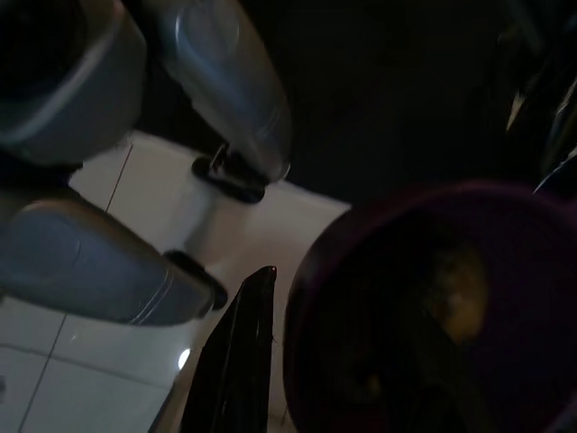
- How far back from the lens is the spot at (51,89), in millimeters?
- The camera is 232 millimeters from the spot at (51,89).
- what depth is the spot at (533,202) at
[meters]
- Its depth is about 0.10 meters.
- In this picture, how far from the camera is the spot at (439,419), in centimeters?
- The spot at (439,419) sits about 6 centimeters away.
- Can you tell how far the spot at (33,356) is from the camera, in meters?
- The depth is 0.82 meters.
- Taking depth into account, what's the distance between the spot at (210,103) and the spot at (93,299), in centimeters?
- It's about 21 centimeters.
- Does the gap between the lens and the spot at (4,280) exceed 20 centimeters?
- Yes
